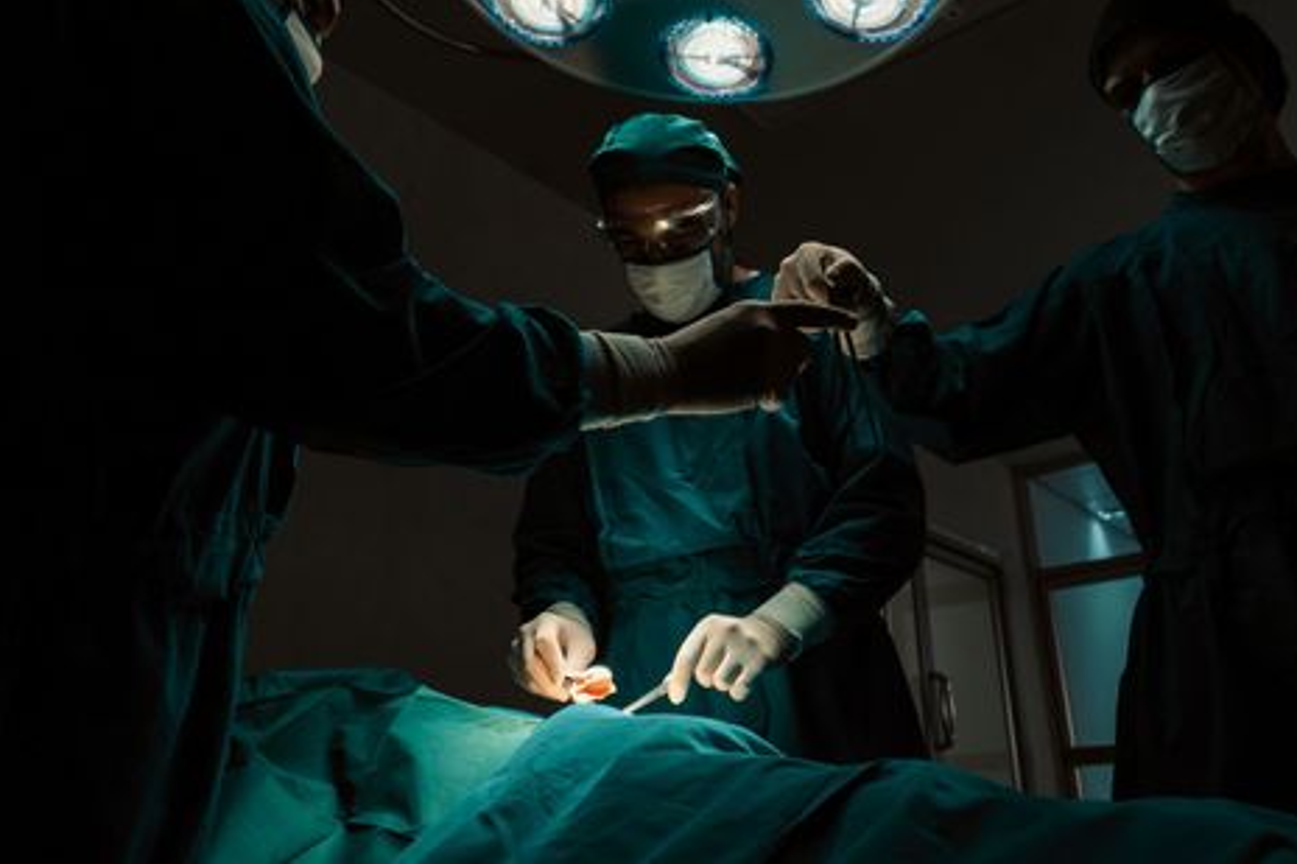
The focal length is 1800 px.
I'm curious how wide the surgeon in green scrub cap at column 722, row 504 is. approx. 53 cm
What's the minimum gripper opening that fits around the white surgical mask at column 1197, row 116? approx. 16 cm
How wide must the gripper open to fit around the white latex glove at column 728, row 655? approx. 11 cm
